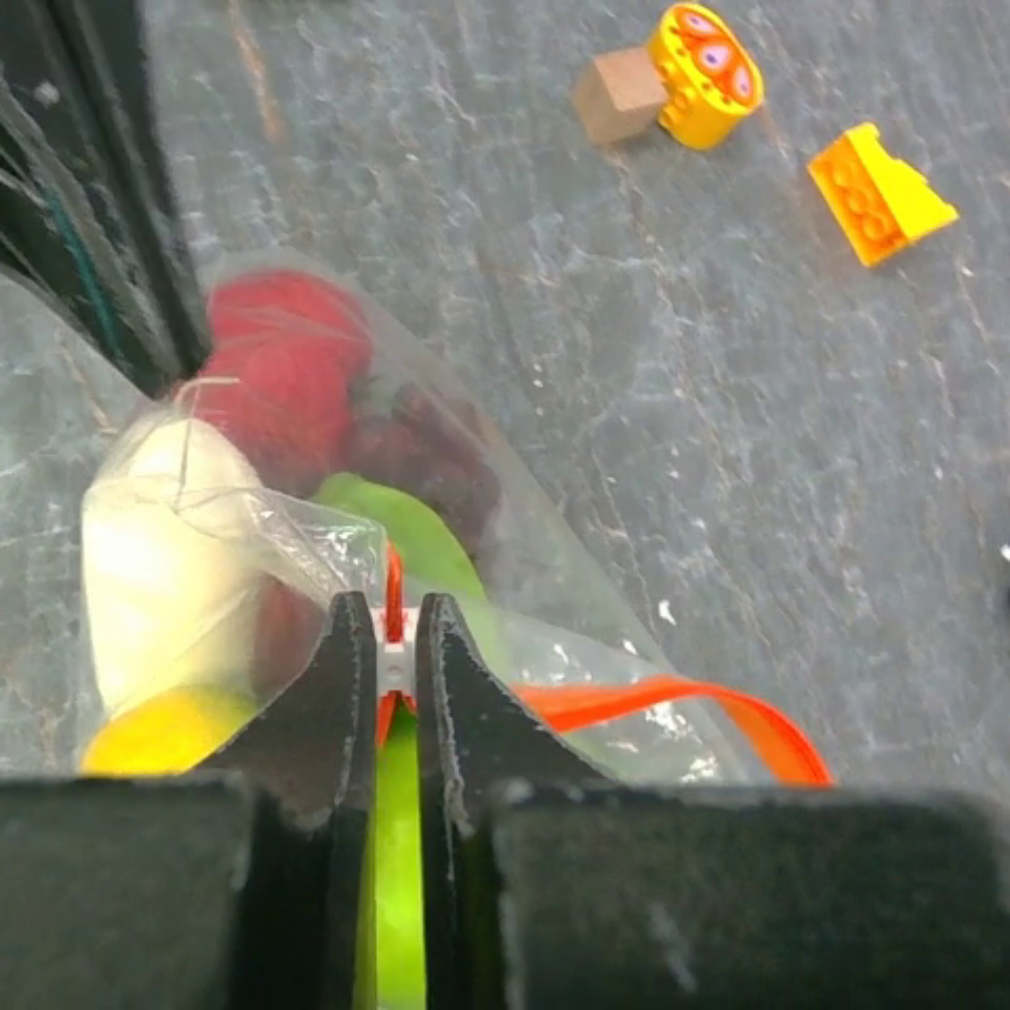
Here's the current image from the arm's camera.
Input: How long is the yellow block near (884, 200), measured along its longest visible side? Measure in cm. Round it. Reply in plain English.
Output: 7 cm end to end.
